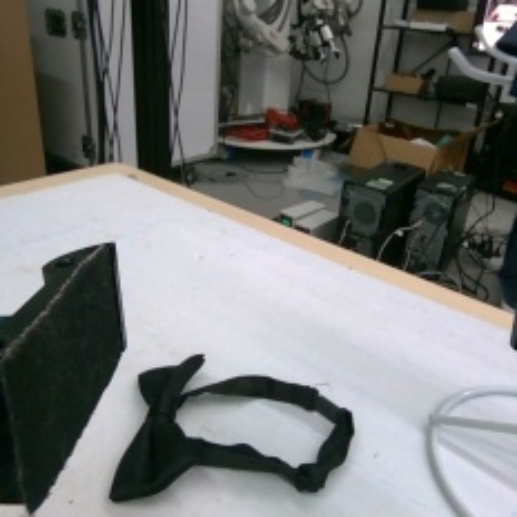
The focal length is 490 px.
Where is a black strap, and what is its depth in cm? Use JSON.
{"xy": [163, 453], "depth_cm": 24.8}
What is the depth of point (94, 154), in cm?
221.7
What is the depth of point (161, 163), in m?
1.531
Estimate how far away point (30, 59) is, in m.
1.812
